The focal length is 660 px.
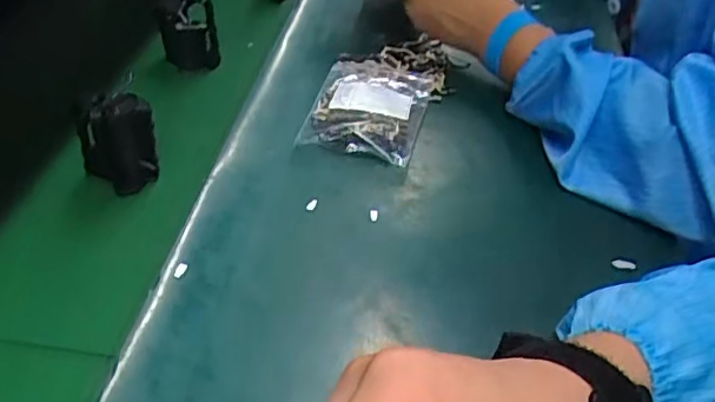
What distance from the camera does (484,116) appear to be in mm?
592

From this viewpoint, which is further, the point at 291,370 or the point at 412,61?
the point at 412,61

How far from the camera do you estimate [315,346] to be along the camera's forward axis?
1.326ft

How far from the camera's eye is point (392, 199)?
0.507 meters

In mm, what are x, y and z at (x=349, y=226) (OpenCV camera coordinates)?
(-6, 19, 479)

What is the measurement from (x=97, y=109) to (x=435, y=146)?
0.859ft

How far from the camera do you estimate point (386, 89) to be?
597 millimetres

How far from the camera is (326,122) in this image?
0.549 m

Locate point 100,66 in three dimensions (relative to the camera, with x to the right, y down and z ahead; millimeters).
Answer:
(-432, -226, 1116)

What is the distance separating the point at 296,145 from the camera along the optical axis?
51.8cm

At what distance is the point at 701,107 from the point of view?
457mm

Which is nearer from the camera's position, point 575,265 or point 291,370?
point 291,370

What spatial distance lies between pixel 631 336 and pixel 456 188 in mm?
251

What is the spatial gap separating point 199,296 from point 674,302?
27.4 centimetres

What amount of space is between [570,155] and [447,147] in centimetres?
10.0

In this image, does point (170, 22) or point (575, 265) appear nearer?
point (575, 265)

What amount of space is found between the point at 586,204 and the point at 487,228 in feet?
0.260

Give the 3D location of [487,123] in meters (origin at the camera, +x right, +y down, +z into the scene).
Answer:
(0.115, -0.069, 0.586)

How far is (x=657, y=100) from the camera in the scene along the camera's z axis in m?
0.489

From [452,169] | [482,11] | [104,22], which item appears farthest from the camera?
[104,22]

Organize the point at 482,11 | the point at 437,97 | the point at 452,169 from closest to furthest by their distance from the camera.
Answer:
the point at 452,169 → the point at 437,97 → the point at 482,11

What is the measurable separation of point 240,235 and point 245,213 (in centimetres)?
2.3

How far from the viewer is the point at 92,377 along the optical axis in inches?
14.58
